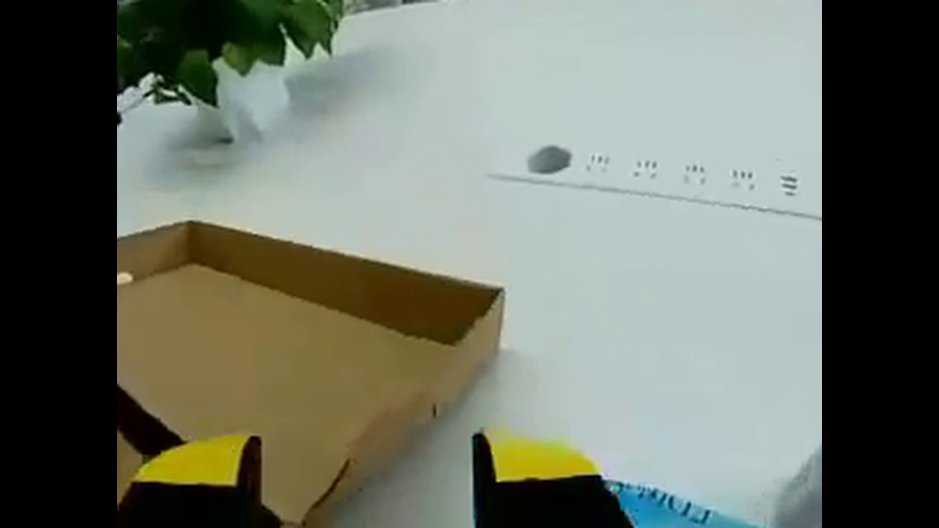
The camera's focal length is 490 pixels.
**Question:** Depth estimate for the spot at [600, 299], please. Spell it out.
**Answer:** Thirty centimetres.

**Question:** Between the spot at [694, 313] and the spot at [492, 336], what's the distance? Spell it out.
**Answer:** Twelve centimetres.

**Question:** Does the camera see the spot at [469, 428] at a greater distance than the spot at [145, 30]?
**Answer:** No.

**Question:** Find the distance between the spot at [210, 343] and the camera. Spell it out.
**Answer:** Twenty-six centimetres.

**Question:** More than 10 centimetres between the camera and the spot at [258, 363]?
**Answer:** Yes.

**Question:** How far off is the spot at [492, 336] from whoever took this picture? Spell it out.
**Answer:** Twenty-six centimetres.

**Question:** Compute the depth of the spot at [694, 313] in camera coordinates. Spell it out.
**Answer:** Twenty-seven centimetres.

